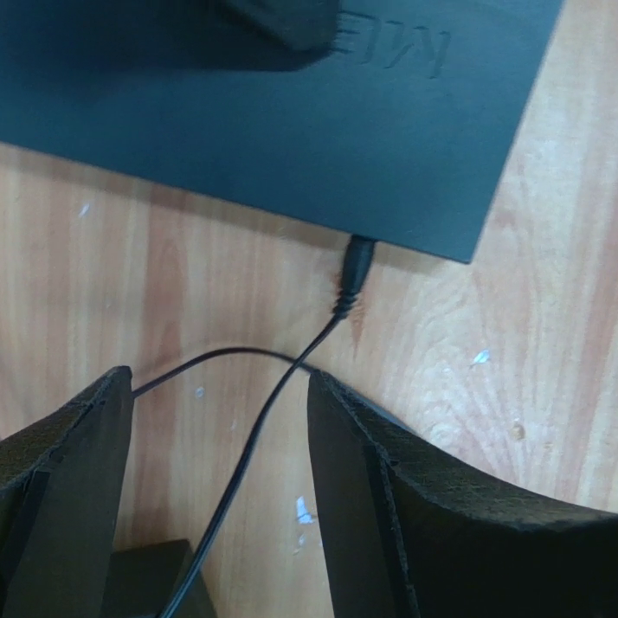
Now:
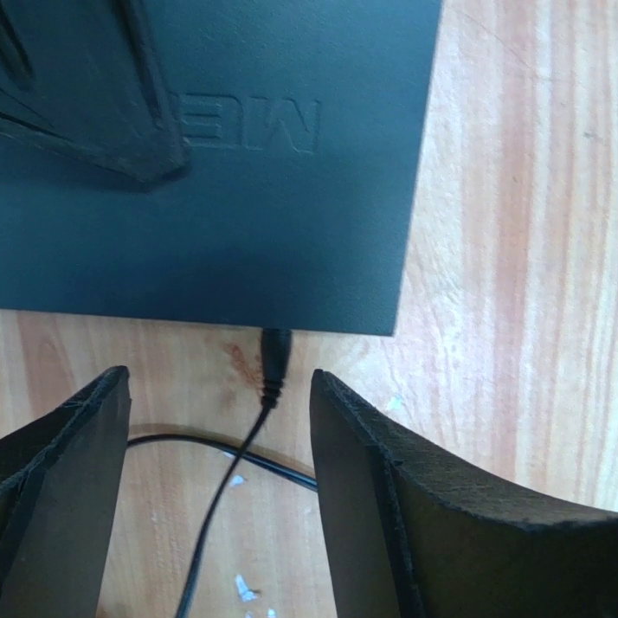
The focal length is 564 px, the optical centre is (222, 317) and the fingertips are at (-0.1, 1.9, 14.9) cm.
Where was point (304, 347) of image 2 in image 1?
[405, 288]
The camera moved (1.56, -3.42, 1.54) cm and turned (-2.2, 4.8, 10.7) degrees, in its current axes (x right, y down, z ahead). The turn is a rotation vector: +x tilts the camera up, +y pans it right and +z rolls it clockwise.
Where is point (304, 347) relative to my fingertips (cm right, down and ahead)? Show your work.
Match in image 1: (405, 288)
Lens distortion: small
With the camera's turn undone = (405, 288) rotated by (2.2, -4.8, -10.7) degrees = (345, 239)
Parallax in y = 239 - 347 = -108 px
Pixels from centre = 239 - 317 = -78 px
Depth = (focal length * move down - pixels from centre * move ahead) / parallax = (564 * (-3.42) - (-78) * 1.54) / (-108) = (-1928.88 - (-120.12)) / (-108) = -1808.76 / (-108) = 16.7 cm
Right of the camera = (x - centre x) * depth / focal length = (304 - 222) * 16.7 / 564 = 2.4 cm
Down from the camera = (y - centre y) * depth / focal length = (347 - 317) * 16.7 / 564 = 0.9 cm
From the fingertips = (right, down, depth) - fingertips = (2.4, 0.9, 16.7) - (-0.1, 1.9, 14.9) = (2.5, -1.0, 1.8) cm
Would the fingertips close on that exact spot? no
